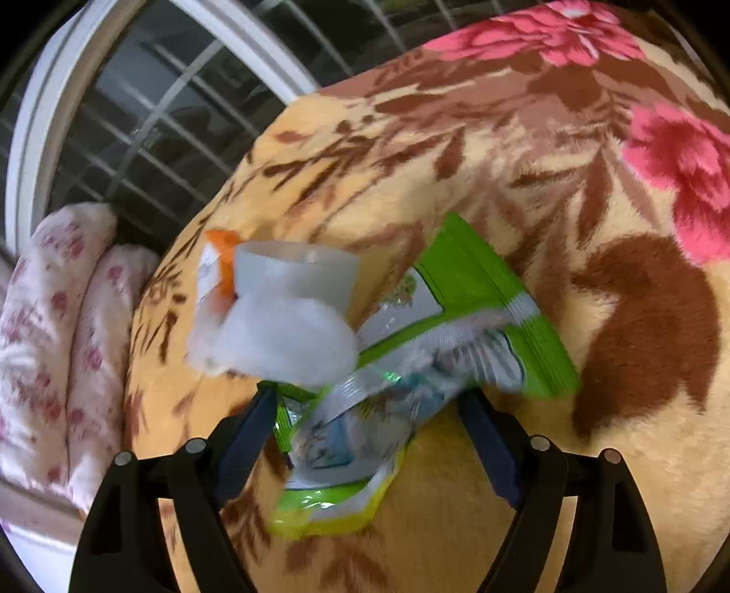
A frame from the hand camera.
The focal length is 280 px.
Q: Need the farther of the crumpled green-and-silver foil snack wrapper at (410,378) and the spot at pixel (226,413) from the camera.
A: the spot at pixel (226,413)
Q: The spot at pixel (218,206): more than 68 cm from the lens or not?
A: no
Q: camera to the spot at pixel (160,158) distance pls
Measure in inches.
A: 16.5 in
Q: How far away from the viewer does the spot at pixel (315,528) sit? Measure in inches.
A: 3.9 in
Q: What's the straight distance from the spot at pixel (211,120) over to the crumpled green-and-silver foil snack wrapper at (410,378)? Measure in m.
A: 0.599 m
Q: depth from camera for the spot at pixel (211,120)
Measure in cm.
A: 38.7 cm
